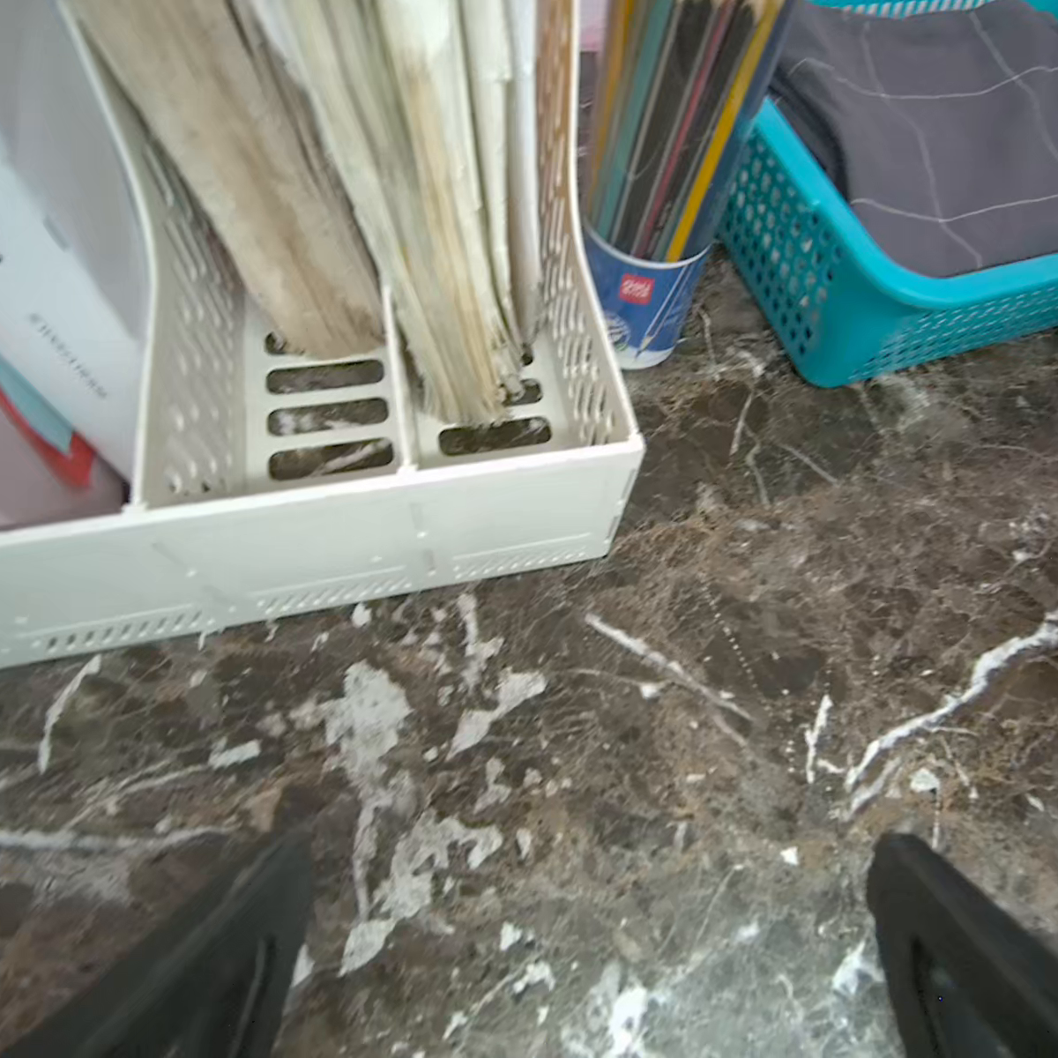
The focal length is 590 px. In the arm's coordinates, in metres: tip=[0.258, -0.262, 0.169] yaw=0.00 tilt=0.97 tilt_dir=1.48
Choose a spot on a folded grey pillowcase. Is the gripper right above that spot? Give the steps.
Folded grey pillowcase: pixel (989, 138)
Spot straight below the gripper: (535, 867)
Gap right in the image ≈ 0.232 m
Gap up in the image ≈ 0.336 m
Image right, in the arm's axes = (cos(yaw), sin(yaw)) = (cos(0.00), sin(0.00)) = (1.000, 0.000)
Image up, in the arm's axes = (-sin(yaw), cos(yaw)) = (0.000, 1.000)
Move = gap right × image right + gap up × image up = 0.232 × (1.000, 0.000) + 0.336 × (0.000, 1.000) = (0.232, 0.336) m
Goal = tip + move = (0.258, -0.262) + (0.232, 0.336) = (0.490, 0.074) m
Length of the move = √(0.232² + 0.336²) = 0.408 m
Lined up (within 0.02 m)? 0.408 ≥ 0.02, so no
